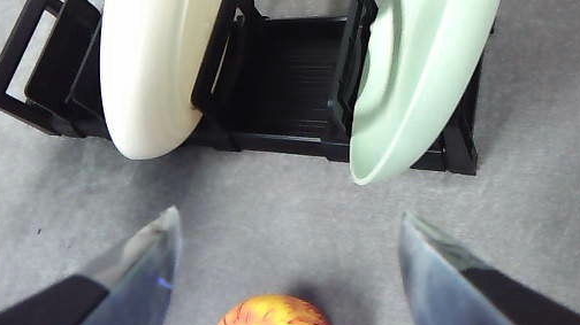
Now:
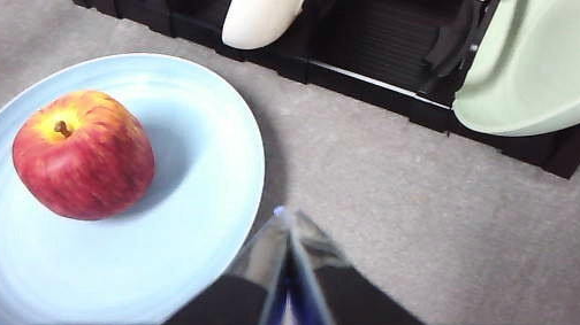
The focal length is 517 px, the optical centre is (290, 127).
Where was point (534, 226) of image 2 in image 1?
[450, 232]
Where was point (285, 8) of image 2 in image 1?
[165, 127]
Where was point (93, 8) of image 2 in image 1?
[63, 135]
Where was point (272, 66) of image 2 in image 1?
[207, 144]
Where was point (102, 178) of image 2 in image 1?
hidden
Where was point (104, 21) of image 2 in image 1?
[73, 144]
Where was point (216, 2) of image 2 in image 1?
hidden
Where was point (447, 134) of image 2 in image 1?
hidden
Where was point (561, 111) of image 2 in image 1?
[376, 171]
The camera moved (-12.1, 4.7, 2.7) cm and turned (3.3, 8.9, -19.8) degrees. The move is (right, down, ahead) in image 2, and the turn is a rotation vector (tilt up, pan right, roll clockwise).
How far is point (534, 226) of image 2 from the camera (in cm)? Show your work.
Same point in image 1: (450, 232)
Lens distortion: small
With the camera's turn undone = (450, 232) rotated by (-3.3, -8.9, 19.8) degrees = (320, 293)
Parallax in x = 320 - 534 = -214 px
Pixels from centre = 320 - 290 = 30 px
Depth = (focal length * move right - pixels from centre * move ahead) / parallax = (517 * (-12.1) - 30 * 2.7) / (-214) = (-6255.7 - 81) / (-214) = -6336.7 / (-214) = 29.6 cm
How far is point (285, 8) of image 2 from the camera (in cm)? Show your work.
Same point in image 1: (165, 127)
Lens distortion: small
With the camera's turn undone = (165, 127) rotated by (-3.3, -8.9, 19.8) degrees = (80, 98)
Parallax in x = 80 - 285 = -205 px
Pixels from centre = 80 - 290 = -210 px
Depth = (focal length * move right - pixels from centre * move ahead) / parallax = (517 * (-12.1) - (-210) * 2.7) / (-205) = (-6255.7 - (-567)) / (-205) = -5688.7 / (-205) = 27.7 cm
